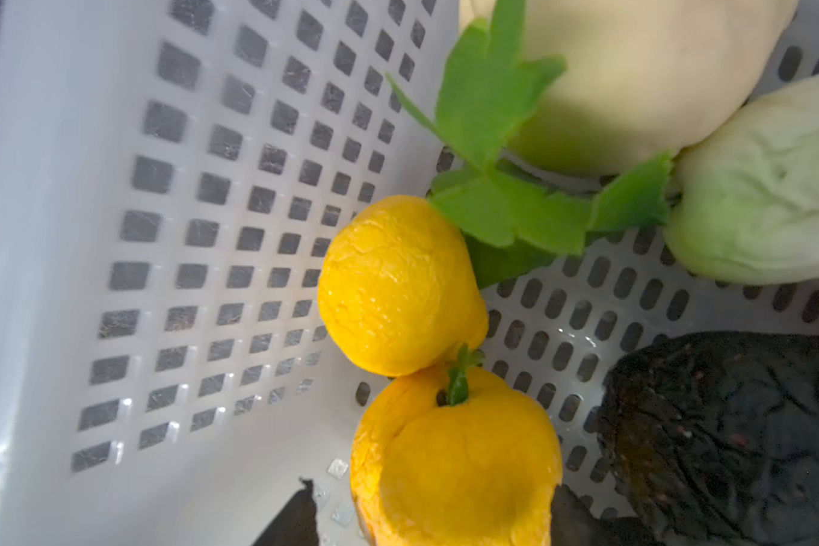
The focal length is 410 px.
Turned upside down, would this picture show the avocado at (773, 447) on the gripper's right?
No
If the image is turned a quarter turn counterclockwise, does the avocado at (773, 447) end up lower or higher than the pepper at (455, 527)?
Higher
